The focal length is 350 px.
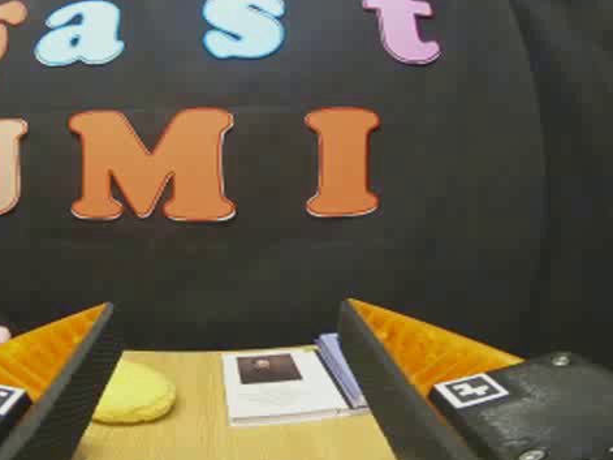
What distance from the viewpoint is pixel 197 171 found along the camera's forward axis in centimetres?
64.9

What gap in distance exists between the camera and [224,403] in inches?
21.26

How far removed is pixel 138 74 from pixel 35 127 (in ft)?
0.81

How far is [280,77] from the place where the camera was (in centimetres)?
67.2

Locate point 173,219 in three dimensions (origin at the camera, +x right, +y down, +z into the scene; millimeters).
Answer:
(-253, -14, 652)

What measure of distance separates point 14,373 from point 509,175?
1010 mm

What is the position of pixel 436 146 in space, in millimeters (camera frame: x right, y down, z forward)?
(308, -175, 788)

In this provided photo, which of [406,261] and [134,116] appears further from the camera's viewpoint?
[406,261]

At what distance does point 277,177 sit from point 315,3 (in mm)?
401

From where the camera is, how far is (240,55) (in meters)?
0.64

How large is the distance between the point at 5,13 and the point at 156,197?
0.56m

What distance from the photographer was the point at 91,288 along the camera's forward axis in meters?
0.62

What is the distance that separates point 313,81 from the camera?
0.69 m

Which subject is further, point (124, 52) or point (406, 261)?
point (406, 261)

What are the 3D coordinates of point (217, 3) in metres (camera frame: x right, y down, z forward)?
(-0.170, -0.468, 0.612)

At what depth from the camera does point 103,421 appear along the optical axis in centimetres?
38.0

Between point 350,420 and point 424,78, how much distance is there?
0.71 m

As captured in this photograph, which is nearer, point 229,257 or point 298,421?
point 298,421

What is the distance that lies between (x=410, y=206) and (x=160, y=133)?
555 millimetres

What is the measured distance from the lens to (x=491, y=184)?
0.84 m

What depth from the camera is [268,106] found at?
67.3cm
